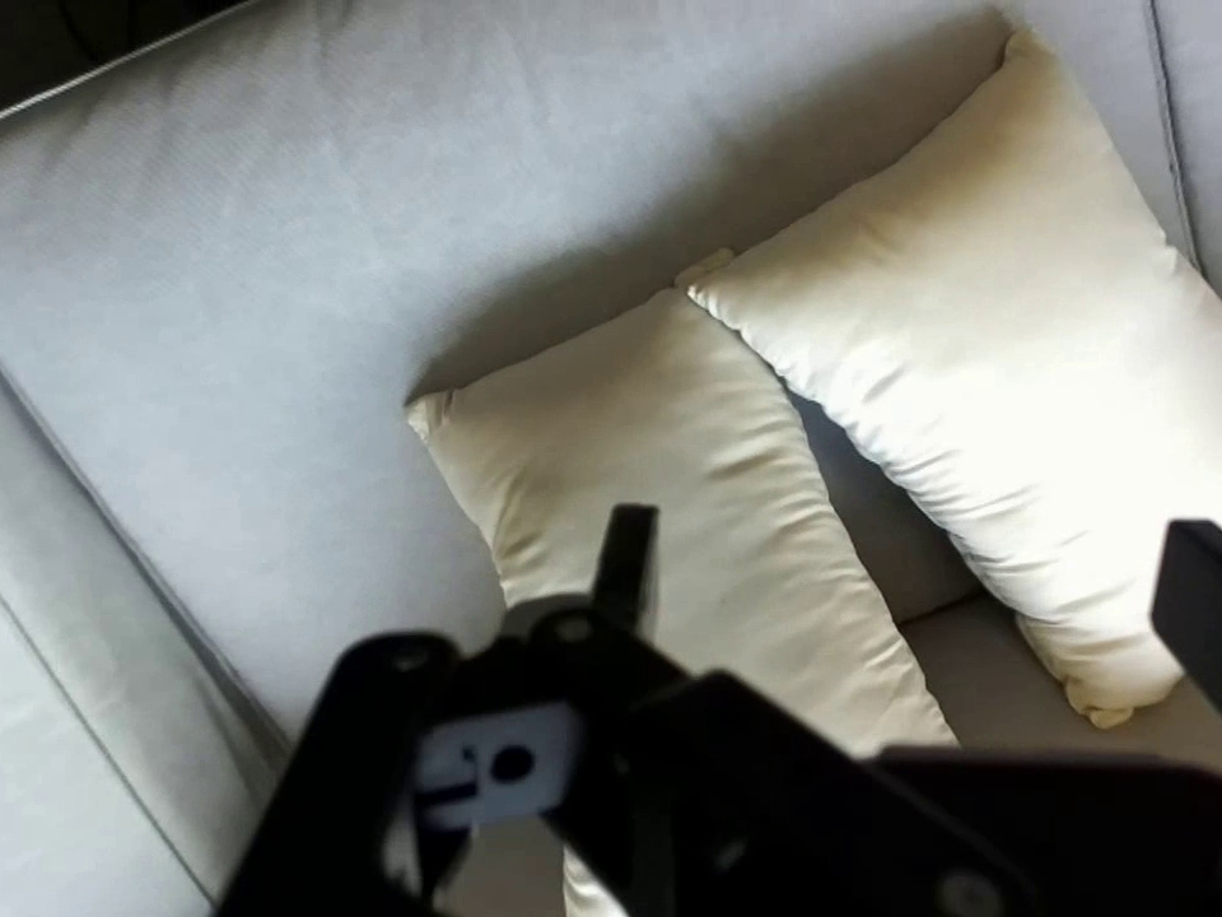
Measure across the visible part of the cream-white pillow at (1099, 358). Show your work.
Actual span ≈ 24.1 cm
Opposite edges: (913, 495), (1204, 282)
Span in pixels = √((1204 - 913)² + (495 - 282)²) = 361 px
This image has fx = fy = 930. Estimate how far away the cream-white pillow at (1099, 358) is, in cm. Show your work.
Depth = focal length × actual span / span in pixels = 930 × 24.1 / 361 = 62.1 cm
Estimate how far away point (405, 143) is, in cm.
64.7
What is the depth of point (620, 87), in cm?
64.5
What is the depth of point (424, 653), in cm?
10.7
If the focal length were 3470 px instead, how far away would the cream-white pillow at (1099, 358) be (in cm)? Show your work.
Depth = focal length × actual span / span in pixels = 3470 × 24.1 / 361 = 231.7 cm
